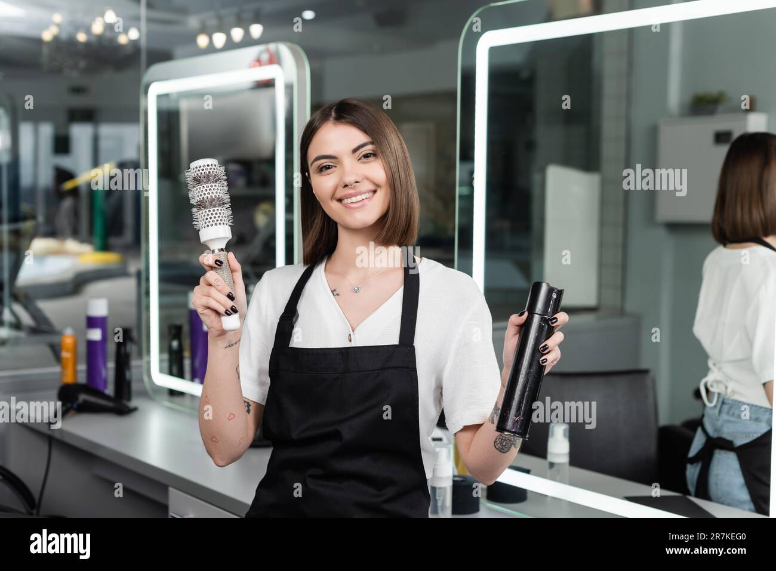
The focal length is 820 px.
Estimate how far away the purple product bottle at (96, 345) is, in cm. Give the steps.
Edge pixels: (97, 298), (96, 388)
Physical span: about 26.3 cm
Span in the image = sqrt((97 - 96)^2 + (388 - 298)^2) = 90 px
Distance = focal length * physical span / span in the image = 820 * 26.3 / 90 = 239.6 cm
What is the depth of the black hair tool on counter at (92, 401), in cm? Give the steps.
Edge pixels: (61, 407), (136, 407)
Physical span: about 20.6 cm
Span in the image = 136 - 61 = 75 px
Distance = focal length * physical span / span in the image = 820 * 20.6 / 75 = 225.2 cm
